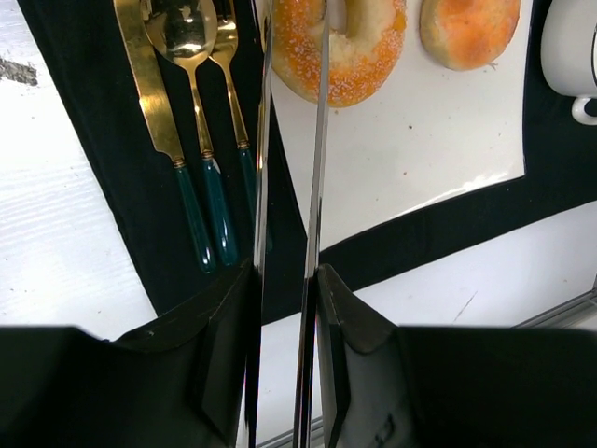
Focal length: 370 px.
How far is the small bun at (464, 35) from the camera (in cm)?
24.0
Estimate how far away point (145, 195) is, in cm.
23.6
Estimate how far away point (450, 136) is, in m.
0.30
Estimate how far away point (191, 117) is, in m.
0.23
